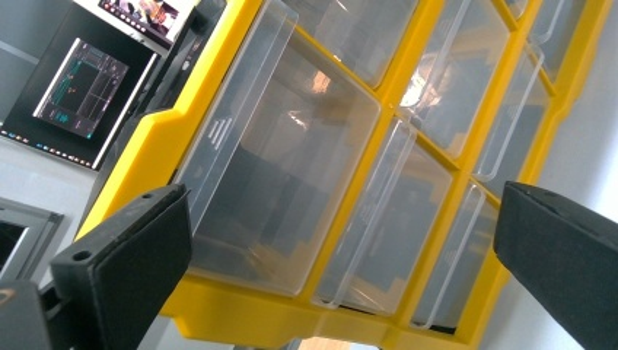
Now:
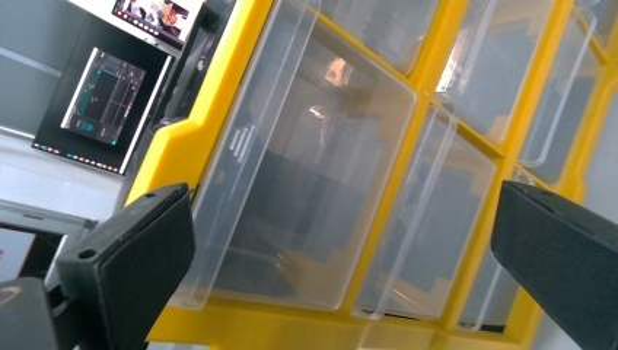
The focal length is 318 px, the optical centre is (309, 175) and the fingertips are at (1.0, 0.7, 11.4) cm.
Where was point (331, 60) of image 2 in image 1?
[311, 71]
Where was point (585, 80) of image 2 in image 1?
[535, 108]
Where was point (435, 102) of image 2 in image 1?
[398, 115]
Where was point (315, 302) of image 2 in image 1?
[277, 286]
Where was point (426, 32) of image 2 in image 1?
[394, 53]
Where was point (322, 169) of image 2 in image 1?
[294, 170]
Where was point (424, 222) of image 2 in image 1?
[383, 223]
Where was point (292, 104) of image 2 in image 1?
[272, 108]
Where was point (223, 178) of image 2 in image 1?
[200, 162]
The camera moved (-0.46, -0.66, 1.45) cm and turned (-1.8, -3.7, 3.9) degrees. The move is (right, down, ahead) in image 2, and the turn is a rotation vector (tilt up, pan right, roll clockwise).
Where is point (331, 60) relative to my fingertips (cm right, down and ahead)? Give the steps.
In image 1: (311, 71)
Lens distortion: small
Corrected for the turn = (311, 71) rotated by (1.8, 3.7, -3.9) degrees = (324, 59)
Disparity in x = 324 − 331 = -7 px, too small to triangulate
Depth by eye ≈ 13.7 cm
Right of the camera = (x − centre x) × depth / focal length = (331 − 309) × 13.7 / 318 = 0.9 cm
Down from the camera = (y − centre y) × depth / focal length = (60 − 175) × 13.7 / 318 = -5.0 cm
From the fingertips = (right, down, depth) − fingertips = (0.9, -5.0, 13.7) − (1.0, 0.7, 11.4) = (-0.1, -5.7, 2.3) cm
Between the fingers? no
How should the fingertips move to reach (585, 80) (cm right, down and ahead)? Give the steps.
In image 1: (535, 108)
Lens distortion: small
Corrected for the turn = (535, 108) rotated by (1.8, 3.7, -3.9) degrees = (564, 77)
Disparity in x = 564 − 585 = -21 px
Pixels from centre = 564 − 309 = 255 px
Depth = (focal length × move right − pixels from centre × move ahead) / disparity = (318 × (-0.46) − 255 × 1.45) / (-21) = (-146.28 − 369.75) / (-21) = -516.03 / (-21) = 24.6 cm
Right of the camera ≈ 21.6 cm
Down from the camera ≈ -7.4 cm
From the fingertips = (right, down, depth) − fingertips = (21.6, -7.4, 24.6) − (1.0, 0.7, 11.4) = (20.6, -8.1, 13.2) cm
Between the fingers? no
